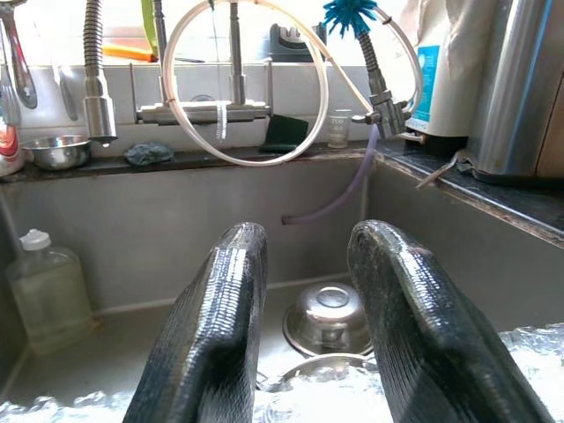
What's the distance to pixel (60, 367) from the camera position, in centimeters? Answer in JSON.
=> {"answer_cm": 44.8}
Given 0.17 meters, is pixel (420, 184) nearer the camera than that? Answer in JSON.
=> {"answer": false}
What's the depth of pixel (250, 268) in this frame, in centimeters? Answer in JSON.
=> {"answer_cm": 7.0}
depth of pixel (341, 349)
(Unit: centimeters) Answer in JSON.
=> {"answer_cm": 47.1}
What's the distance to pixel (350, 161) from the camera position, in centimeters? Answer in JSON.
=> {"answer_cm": 55.8}
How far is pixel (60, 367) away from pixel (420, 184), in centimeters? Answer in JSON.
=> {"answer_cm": 50.8}
